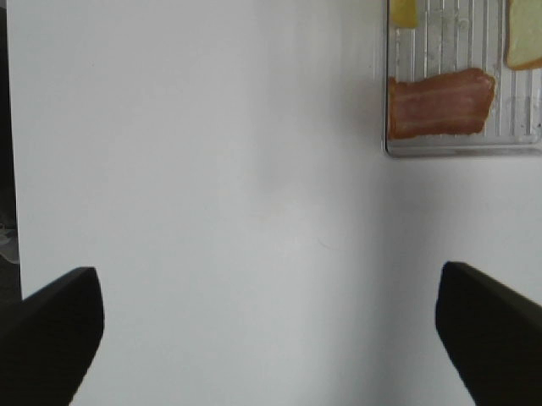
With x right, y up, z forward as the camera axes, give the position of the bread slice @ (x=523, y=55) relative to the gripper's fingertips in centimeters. (18.2, 12.4, 18.0)
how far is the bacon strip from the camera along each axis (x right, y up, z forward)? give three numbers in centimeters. (13.8, 6.2, 32.3)
